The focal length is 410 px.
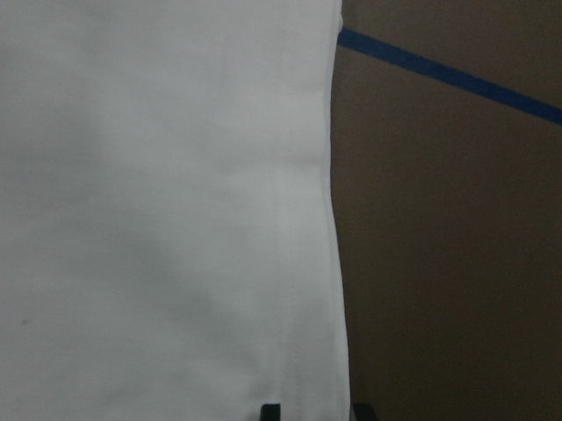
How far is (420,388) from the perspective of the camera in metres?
0.189

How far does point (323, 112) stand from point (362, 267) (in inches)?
2.90

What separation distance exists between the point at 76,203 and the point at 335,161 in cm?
10.9

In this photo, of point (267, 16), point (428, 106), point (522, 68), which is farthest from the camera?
point (522, 68)

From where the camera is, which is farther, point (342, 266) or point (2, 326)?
point (342, 266)

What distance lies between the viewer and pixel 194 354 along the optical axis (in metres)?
0.154

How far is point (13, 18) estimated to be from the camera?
14.7 centimetres

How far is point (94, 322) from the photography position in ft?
0.476

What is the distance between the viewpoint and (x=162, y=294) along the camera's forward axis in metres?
0.153

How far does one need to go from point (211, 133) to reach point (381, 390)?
0.445ft

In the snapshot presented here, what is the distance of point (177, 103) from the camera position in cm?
16.4

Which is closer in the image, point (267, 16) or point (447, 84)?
point (267, 16)

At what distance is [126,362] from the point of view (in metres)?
0.147

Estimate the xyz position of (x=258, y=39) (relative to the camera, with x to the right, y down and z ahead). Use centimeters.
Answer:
(-1.0, -7.5, 18.0)

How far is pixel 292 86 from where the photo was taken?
18.2cm

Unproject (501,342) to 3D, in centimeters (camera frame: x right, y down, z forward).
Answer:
(11.3, 6.9, 20.9)

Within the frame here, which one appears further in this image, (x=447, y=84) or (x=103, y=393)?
(x=447, y=84)

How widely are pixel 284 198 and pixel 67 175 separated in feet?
0.276

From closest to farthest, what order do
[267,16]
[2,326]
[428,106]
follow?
[2,326], [267,16], [428,106]

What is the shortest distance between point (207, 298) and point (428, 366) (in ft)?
0.365

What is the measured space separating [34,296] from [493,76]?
0.249 meters

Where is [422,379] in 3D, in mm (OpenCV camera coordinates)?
(66, 80, 190)

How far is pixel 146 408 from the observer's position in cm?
14.8
